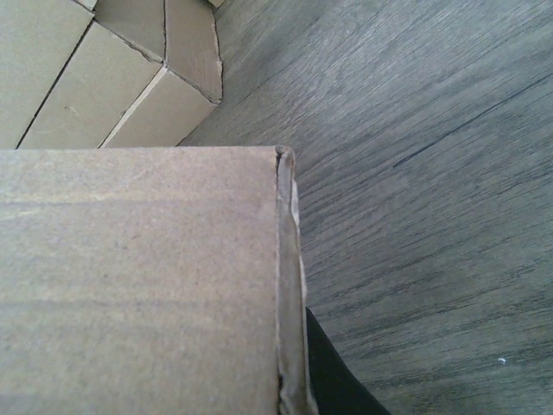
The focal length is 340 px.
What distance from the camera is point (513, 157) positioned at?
0.147m

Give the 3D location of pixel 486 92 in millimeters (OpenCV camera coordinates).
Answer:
(103, -56, 163)

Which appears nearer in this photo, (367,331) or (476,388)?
(476,388)

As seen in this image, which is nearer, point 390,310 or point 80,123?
point 390,310

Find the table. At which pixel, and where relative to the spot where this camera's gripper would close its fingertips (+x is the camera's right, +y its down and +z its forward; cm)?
[432, 130], offset (8.1, -7.5, 8.1)

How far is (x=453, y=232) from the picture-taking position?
15.5cm

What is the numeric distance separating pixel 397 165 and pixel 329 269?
6.9 centimetres

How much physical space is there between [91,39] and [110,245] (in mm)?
263

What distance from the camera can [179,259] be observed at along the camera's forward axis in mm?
67

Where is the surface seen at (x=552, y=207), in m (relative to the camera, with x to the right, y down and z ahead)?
(0.110, 0.000, 0.133)

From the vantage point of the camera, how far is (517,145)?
0.483 feet

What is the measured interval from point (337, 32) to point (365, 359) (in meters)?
0.221

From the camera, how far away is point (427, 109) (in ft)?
0.596

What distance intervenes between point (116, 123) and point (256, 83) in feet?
0.484

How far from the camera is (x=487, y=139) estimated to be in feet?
0.512

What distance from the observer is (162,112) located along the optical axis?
13.03 inches

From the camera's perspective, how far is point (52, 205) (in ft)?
0.254

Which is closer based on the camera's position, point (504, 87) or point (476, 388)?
point (476, 388)
